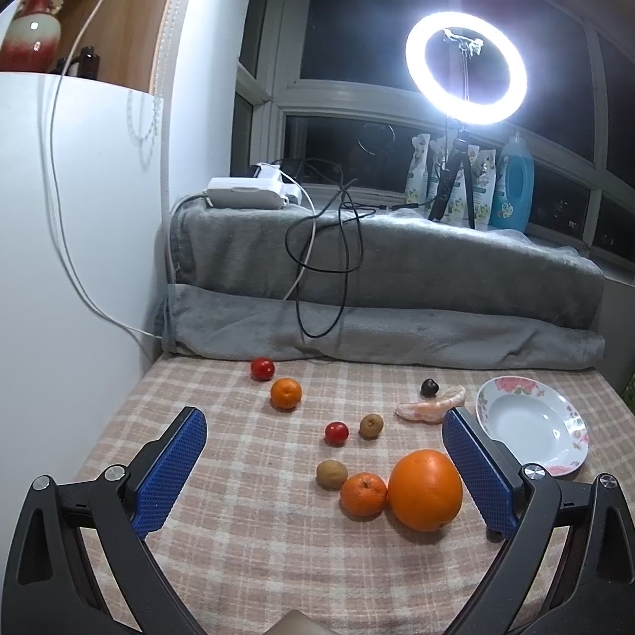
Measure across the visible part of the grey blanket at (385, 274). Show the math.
Physical size ≈ 21.9 cm
Endpoints: (381, 362), (389, 214)
Apparent size = sqrt((389 - 381)^2 + (362 - 214)^2) = 148 px
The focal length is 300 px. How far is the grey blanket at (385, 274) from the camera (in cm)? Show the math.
Depth = focal length * physical size / apparent size = 300 * 21.9 / 148 = 44.4 cm
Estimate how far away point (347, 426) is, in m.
0.329
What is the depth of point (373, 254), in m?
0.422
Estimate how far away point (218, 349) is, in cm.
41.6
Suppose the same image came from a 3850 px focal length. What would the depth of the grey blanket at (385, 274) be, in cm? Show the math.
Depth = focal length * physical size / apparent size = 3850 * 21.9 / 148 = 569.7 cm
